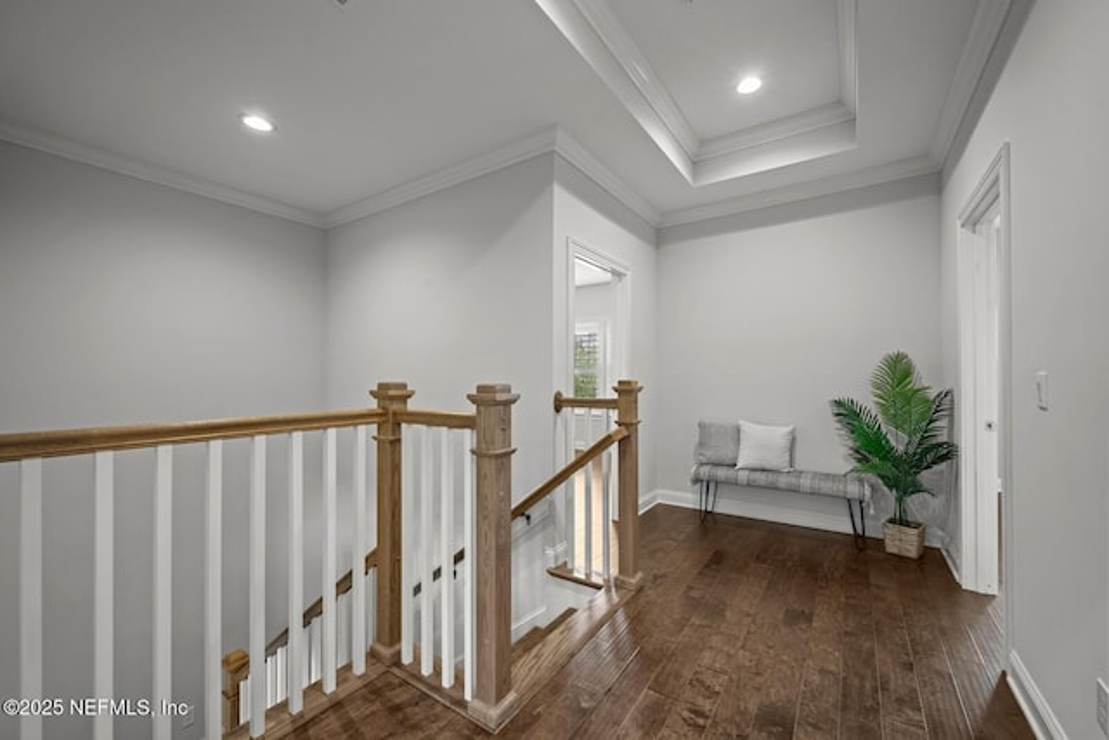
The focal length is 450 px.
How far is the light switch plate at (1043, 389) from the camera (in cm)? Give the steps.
Opposite edges: (1041, 371), (1042, 411)
Physical size ≈ 13.5 cm
Size in the image = √((1042 - 1041)² + (411 - 371)²) = 40 px
Distance = focal length · physical size / size in the image = 450 · 13.5 / 40 = 151.9 cm
